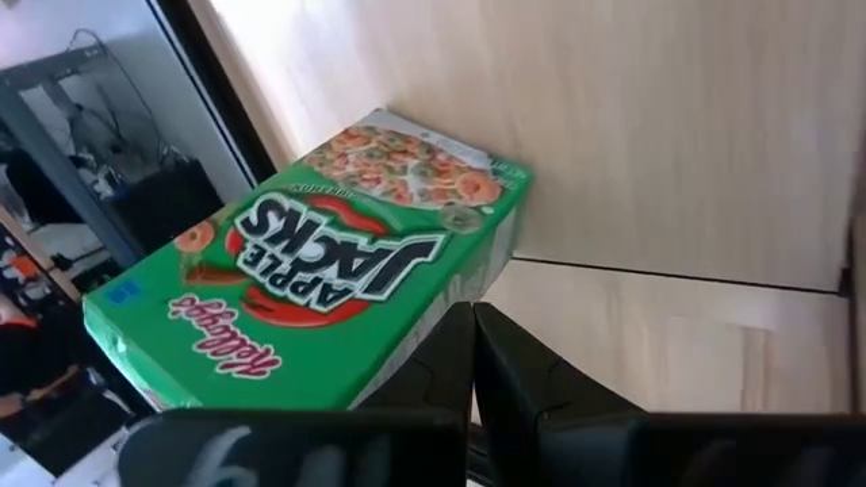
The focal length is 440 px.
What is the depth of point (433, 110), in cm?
17.1
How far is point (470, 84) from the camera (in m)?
0.155
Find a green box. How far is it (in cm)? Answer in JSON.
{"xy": [272, 315], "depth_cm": 11.2}
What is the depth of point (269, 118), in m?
0.311
